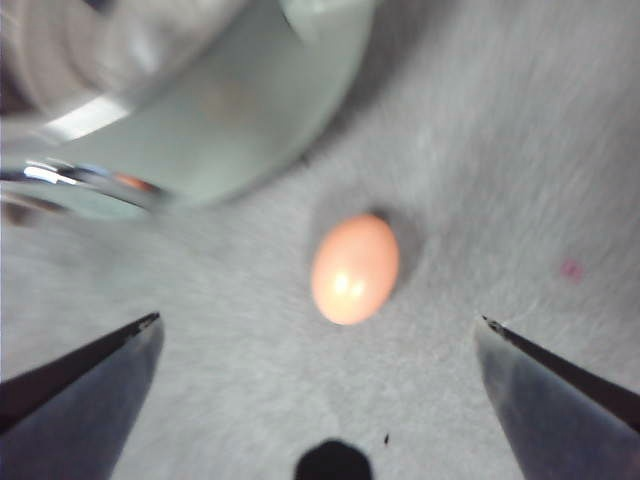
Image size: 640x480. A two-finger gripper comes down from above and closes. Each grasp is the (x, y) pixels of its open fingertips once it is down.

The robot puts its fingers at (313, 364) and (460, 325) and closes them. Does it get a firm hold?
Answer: No

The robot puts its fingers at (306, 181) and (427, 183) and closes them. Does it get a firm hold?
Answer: No

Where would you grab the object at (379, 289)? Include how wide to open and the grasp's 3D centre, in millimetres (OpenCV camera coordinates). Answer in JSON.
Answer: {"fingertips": [[304, 265], [418, 275]], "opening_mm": 65, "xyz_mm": [18, 18, 253]}

